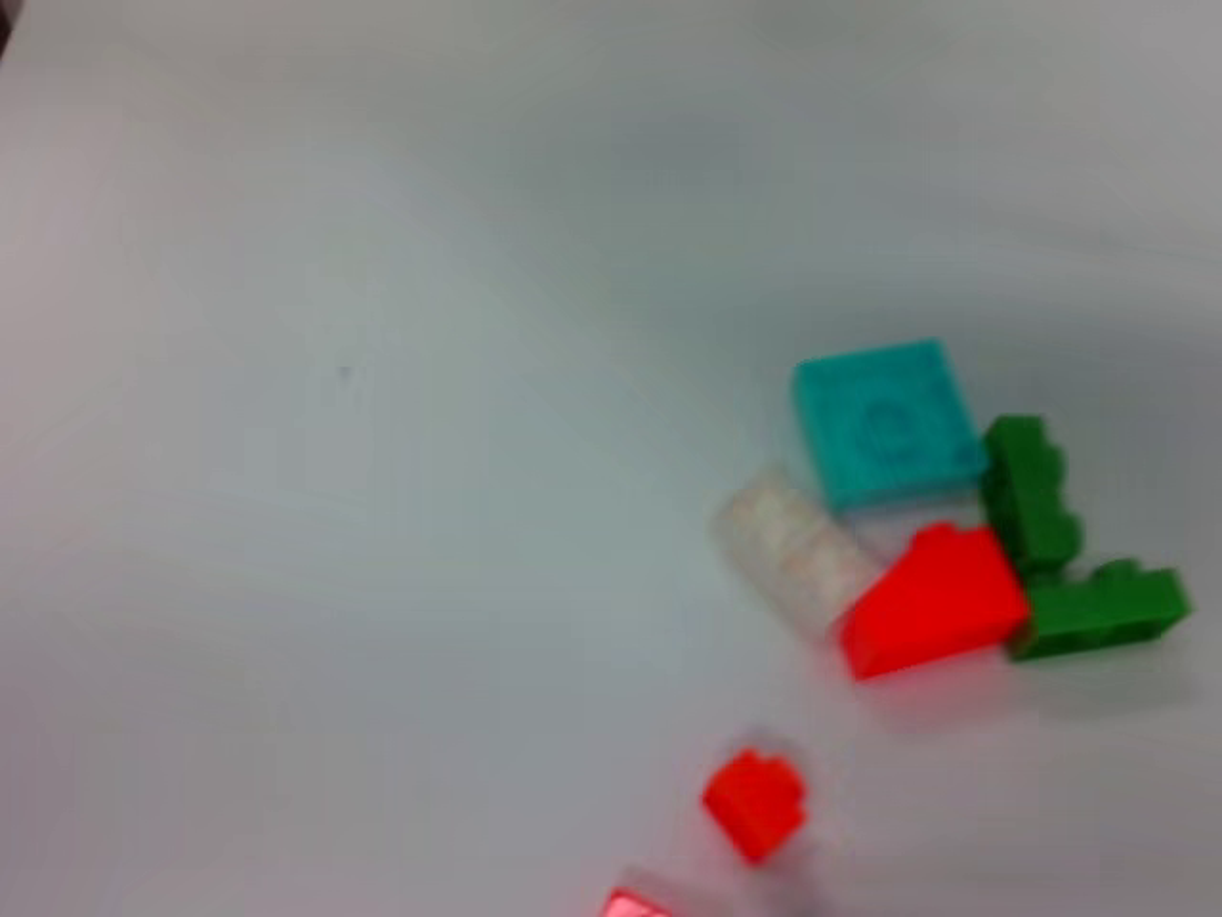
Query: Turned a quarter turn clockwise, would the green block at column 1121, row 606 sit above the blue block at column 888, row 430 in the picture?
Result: no
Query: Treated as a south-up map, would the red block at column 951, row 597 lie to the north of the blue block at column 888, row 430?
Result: yes
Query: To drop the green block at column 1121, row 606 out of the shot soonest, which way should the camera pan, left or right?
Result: left
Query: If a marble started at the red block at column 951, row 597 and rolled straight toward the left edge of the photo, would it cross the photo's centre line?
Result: yes
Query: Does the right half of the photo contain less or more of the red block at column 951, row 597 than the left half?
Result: more
